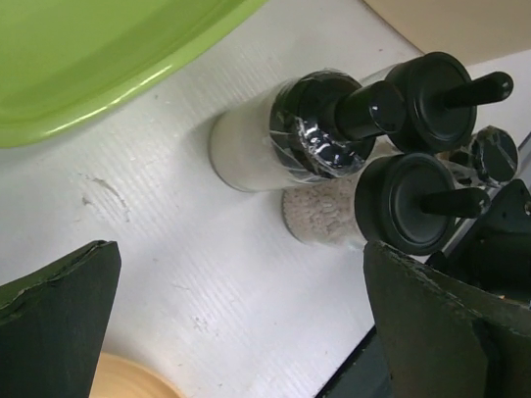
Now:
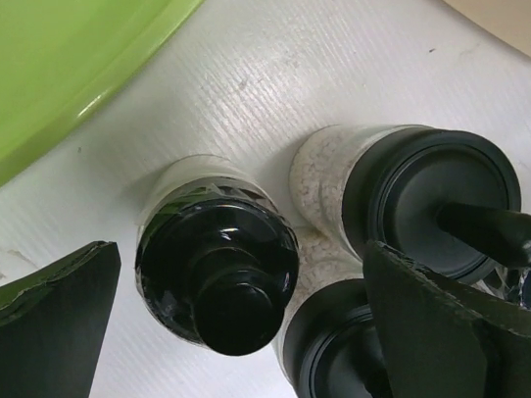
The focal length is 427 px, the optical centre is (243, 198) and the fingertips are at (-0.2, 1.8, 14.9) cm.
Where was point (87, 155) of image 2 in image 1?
[162, 101]
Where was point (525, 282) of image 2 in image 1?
[483, 151]
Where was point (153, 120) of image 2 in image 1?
[211, 79]
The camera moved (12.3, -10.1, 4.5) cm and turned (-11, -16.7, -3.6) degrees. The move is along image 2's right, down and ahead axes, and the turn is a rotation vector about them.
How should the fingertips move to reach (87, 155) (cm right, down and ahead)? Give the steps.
Match in image 1: (162, 101)
Lens distortion: small
Corrected for the turn = (162, 101) rotated by (11, 16.7, 3.6) degrees = (296, 10)
Disparity in x = 296 − 87 = 209 px
Pixels from centre = 296 − 243 = 53 px
Depth = (focal length × move right − pixels from centre × move ahead) ÷ disparity = (427 × 12.3 − 53 × 4.5) ÷ 209 = (5252.1 − 238.5) ÷ 209 = 5013.6 ÷ 209 = 24.0 cm
Right of the camera = (x − centre x) × depth ÷ focal length = (87 − 243) × 24.0 ÷ 427 = -8.8 cm
Down from the camera = (y − centre y) × depth ÷ focal length = (155 − 198) × 24.0 ÷ 427 = -2.4 cm
Offset = (right, down, depth) − fingertips = (-8.8, -2.4, 24.0) − (-0.2, 1.8, 14.9) = (-8.6, -4.2, 9.1) cm
Between the fingers? no
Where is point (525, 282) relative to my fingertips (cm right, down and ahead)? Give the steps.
Match in image 1: (483, 151)
Lens distortion: small
Corrected for the turn = (483, 151) rotated by (11, 16.7, 3.6) degrees = (710, 65)
Disparity in y = 65 − 282 = -217 px
Pixels from centre = 65 − 198 = -133 px
Depth = (focal length × move down − pixels from centre × move ahead) ÷ disparity = (427 × (-10.1) − (-133) × 4.5) ÷ (-217) = (-4312.7 − (-598.5)) ÷ (-217) = -3714.2 ÷ (-217) = 17.1 cm
Right of the camera = (x − centre x) × depth ÷ focal length = (525 − 243) × 17.1 ÷ 427 = 11.3 cm
Down from the camera = (y − centre y) × depth ÷ focal length = (282 − 198) × 17.1 ÷ 427 = 3.4 cm
Offset = (right, down, depth) − fingertips = (11.3, 3.4, 17.1) − (-0.2, 1.8, 14.9) = (11.5, 1.6, 2.2) cm
Between the fingers? no
